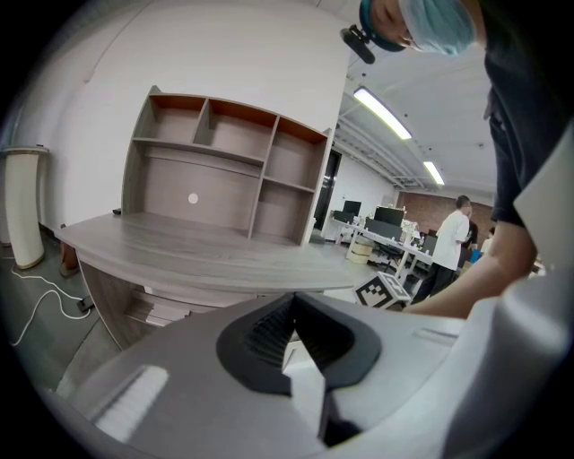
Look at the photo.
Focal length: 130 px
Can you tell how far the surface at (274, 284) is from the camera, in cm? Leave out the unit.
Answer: 31
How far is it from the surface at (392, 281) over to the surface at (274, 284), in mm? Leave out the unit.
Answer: 252
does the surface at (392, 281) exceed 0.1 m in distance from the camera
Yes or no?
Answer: yes
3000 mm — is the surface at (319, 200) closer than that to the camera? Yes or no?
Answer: no
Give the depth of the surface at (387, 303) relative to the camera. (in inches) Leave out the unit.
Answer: 7
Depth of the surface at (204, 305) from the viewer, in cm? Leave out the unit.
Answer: 54
